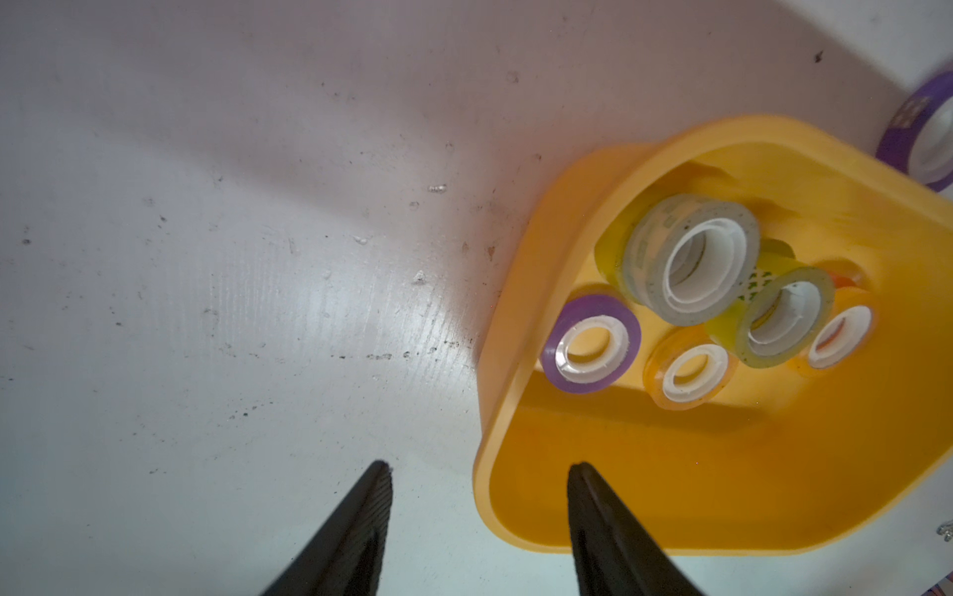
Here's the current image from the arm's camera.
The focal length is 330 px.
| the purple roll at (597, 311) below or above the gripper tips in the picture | above |
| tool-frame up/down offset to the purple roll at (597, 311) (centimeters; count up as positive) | 0.7 |
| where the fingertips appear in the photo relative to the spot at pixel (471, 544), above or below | above |
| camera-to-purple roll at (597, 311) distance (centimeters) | 16.4 |
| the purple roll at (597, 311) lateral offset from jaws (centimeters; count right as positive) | 6.0 |
